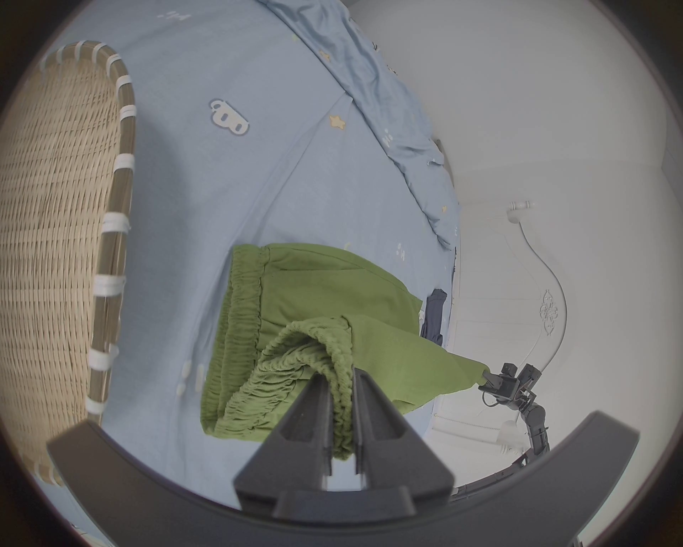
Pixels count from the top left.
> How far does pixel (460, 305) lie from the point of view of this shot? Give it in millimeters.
It's 932 mm away.
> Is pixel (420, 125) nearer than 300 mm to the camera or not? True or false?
False
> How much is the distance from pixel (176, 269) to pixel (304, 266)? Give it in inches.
That's roughly 4.8 in.
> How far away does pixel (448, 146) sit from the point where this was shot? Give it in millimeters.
Roughly 1152 mm.
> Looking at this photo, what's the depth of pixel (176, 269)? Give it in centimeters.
Approximately 11.7 cm.
